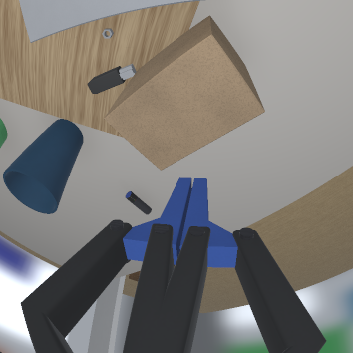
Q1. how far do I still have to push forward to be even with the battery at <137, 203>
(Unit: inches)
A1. Roughly 7.9 inches ahead of the tips.

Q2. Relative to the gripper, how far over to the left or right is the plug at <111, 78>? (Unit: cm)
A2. Something like 9.7 centimeters left.

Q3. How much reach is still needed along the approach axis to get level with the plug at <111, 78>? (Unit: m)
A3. Roughly 0.122 meters.

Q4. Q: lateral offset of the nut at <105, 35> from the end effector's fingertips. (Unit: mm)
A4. Close to 99 millimeters left.

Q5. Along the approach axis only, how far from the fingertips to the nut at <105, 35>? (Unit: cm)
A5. Around 11.3 centimeters to go.

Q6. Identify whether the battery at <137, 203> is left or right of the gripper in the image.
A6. Looks like left.

